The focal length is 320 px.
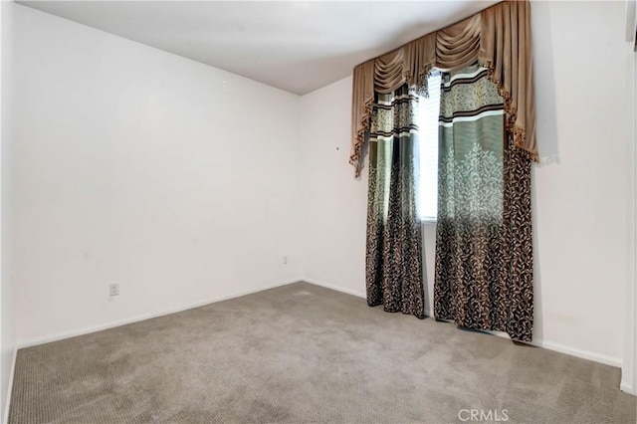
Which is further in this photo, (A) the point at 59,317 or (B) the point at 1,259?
(A) the point at 59,317

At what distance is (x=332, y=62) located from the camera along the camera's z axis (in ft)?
10.8

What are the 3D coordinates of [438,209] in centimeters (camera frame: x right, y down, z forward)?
(105, -2, 280)

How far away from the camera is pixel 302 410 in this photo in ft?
5.32

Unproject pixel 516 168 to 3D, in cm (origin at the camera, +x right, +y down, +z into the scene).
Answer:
(144, -32, 234)

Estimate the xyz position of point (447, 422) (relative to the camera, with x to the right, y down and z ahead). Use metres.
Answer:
(0.62, 1.01, 1.53)

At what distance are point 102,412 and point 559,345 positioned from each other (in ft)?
9.34

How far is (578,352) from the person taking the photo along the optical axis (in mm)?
2160

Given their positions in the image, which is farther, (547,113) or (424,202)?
(424,202)

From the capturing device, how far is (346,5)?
2.36m

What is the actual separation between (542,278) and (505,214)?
1.69 ft

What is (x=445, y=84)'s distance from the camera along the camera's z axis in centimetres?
276

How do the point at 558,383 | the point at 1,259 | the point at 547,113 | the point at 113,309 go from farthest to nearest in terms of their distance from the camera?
1. the point at 113,309
2. the point at 547,113
3. the point at 558,383
4. the point at 1,259

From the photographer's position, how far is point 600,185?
6.82 ft

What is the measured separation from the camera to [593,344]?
6.93 ft

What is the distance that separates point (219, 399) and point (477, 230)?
215 cm

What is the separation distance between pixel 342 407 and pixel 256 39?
2900 mm

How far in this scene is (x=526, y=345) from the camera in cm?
232

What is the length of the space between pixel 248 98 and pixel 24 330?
2940 mm

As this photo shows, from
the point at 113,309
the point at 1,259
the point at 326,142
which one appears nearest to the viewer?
the point at 1,259

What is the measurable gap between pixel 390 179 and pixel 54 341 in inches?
122

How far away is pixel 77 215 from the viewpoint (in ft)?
8.48

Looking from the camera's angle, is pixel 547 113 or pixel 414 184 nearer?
pixel 547 113
